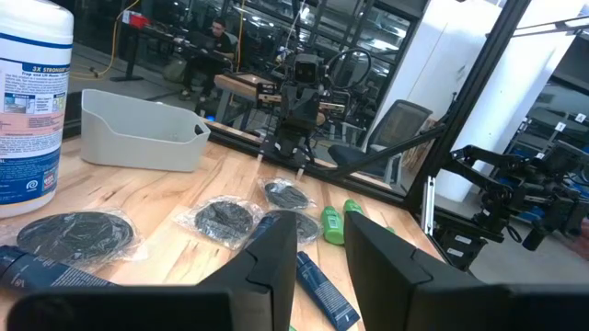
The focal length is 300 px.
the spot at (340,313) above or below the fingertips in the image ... below
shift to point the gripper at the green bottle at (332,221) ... right by 50 millimeters / down by 203 millimeters
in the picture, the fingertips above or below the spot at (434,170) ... below
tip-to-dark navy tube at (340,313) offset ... right by 40 millimeters / down by 216 millimeters / forward by 166 millimeters
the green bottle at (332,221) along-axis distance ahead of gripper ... 352 millimeters
